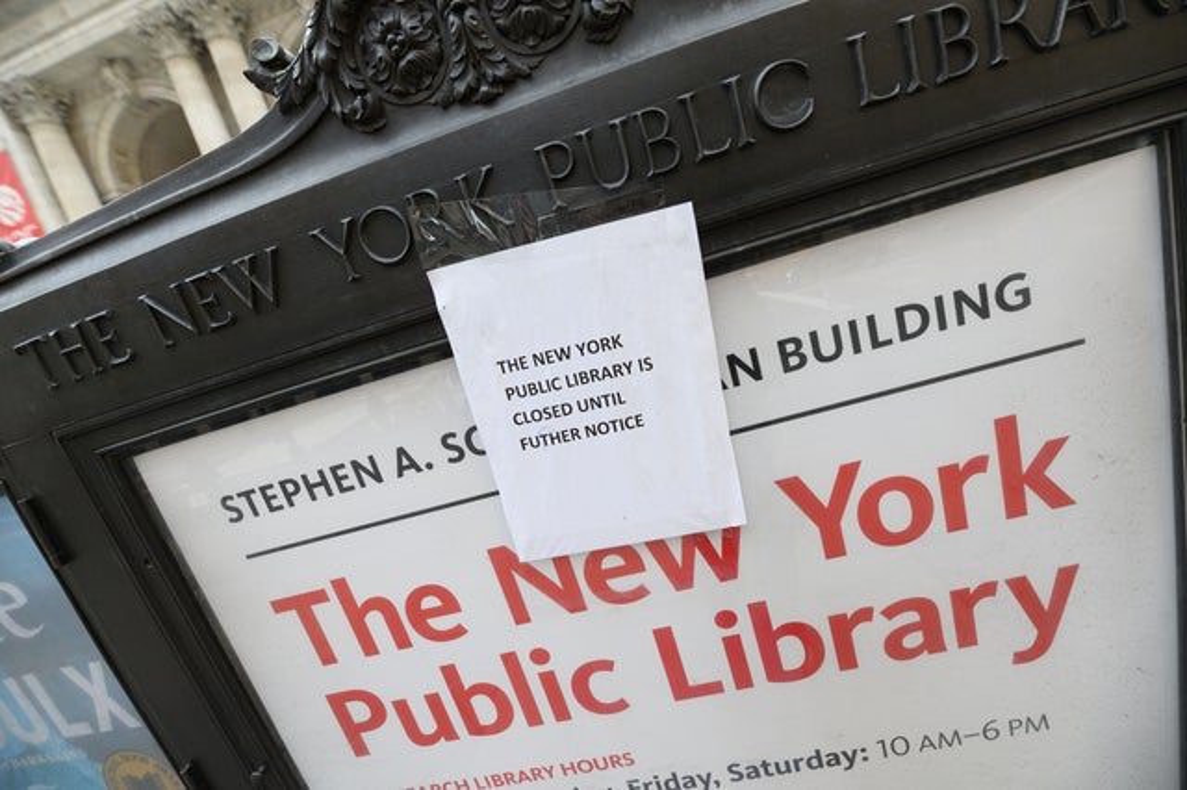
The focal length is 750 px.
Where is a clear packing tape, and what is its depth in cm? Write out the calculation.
Pixel: (520, 219)
Endpoints: (416, 238), (663, 193)
Size in the image = √((663 − 416)² + (238 − 193)²) = 251 px
Real size ≈ 20.6 cm
Depth = focal length × real size ÷ size in the image = 750 × 20.6 ÷ 251 = 61.6 cm
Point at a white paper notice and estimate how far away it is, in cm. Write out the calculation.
Pixel: (596, 382)
Endpoints: (555, 238), (637, 542)
Size in the image = √((637 − 555)² + (542 − 238)²) = 315 px
Real size ≈ 27.1 cm
Depth = focal length × real size ÷ size in the image = 750 × 27.1 ÷ 315 = 64.5 cm
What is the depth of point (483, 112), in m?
0.601
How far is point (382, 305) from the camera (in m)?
0.638
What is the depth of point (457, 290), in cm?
62.6
